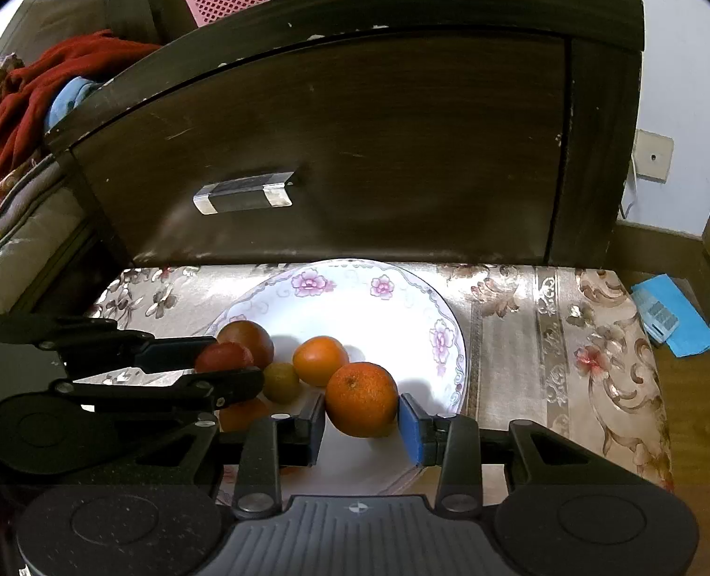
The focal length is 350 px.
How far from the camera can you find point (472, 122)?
182 mm

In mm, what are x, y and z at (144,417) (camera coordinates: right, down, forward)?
(-73, 43, 98)

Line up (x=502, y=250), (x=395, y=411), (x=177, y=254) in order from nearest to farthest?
(x=395, y=411)
(x=502, y=250)
(x=177, y=254)

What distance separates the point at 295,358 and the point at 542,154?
0.199 m

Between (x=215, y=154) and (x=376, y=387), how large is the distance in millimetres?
218

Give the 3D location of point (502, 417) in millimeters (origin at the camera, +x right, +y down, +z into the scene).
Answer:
(85, 73, 175)

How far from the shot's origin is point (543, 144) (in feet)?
0.577

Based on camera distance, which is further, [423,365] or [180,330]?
[180,330]

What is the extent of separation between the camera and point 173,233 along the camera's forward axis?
32.3 cm

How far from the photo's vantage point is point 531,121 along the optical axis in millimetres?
169

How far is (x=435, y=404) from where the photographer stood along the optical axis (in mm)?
171

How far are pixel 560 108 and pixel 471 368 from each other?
16.9 centimetres

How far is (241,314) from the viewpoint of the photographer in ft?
0.820

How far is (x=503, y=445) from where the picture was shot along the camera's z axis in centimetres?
7.8

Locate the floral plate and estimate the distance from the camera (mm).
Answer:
[448,324], 190 mm

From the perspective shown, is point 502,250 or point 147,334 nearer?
point 147,334

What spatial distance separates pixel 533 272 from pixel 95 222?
48.2cm

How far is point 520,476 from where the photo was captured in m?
0.064
